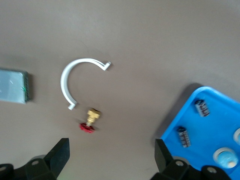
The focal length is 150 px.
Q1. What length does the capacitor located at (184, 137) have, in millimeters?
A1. It's 71 millimeters long.

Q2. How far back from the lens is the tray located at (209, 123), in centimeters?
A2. 47.3 centimeters.

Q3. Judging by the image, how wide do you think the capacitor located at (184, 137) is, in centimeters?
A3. About 2.9 centimeters.

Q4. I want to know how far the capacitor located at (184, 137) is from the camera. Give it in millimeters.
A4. 460 millimeters, roughly.

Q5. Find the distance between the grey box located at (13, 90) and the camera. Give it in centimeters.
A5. Approximately 44.7 centimeters.

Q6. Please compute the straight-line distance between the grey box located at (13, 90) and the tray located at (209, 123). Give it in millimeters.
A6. Approximately 636 millimeters.

